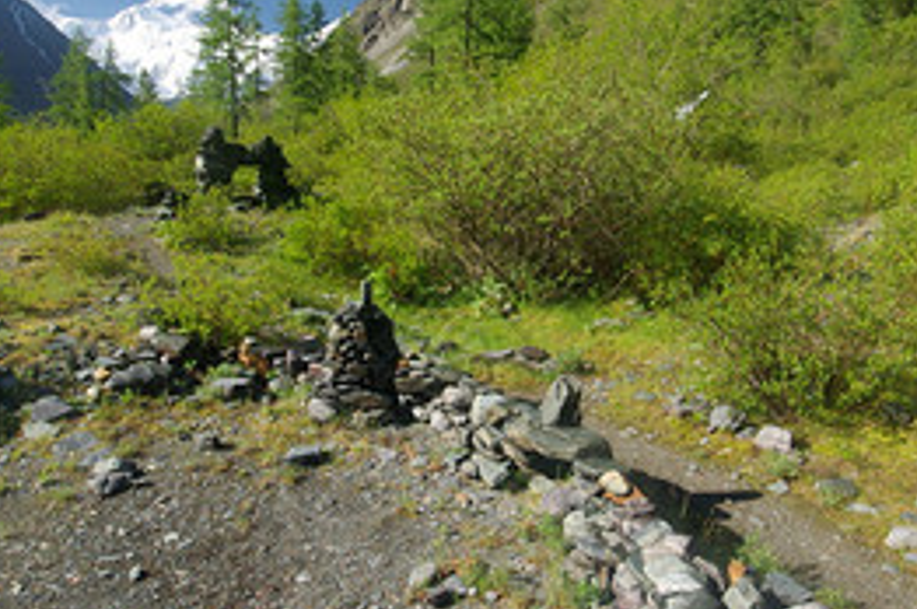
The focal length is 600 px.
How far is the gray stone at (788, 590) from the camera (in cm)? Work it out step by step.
Edge pixels: (766, 572), (803, 603)
Physical size ≈ 28.7 cm
Size in the image = √((803 - 766)² + (603 - 572)²) = 48 px
Depth = focal length × physical size / size in the image = 600 × 28.7 / 48 = 358.8 cm
